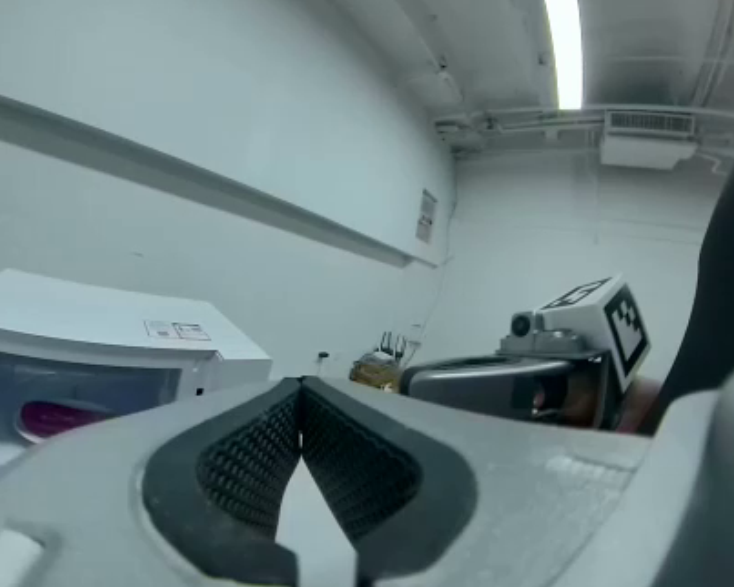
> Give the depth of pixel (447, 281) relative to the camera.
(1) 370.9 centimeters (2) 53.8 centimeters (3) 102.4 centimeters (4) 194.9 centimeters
(1) 370.9 centimeters
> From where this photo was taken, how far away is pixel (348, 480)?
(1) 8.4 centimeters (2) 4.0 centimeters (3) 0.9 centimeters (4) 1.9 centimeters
(1) 8.4 centimeters
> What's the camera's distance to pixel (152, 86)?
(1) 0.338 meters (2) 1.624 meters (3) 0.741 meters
(3) 0.741 meters
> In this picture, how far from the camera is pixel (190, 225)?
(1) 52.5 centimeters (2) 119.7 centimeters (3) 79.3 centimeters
(2) 119.7 centimeters
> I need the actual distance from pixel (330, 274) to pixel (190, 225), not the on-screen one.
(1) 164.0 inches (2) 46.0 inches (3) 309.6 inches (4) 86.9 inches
(2) 46.0 inches
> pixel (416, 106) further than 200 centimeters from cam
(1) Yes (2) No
(1) Yes
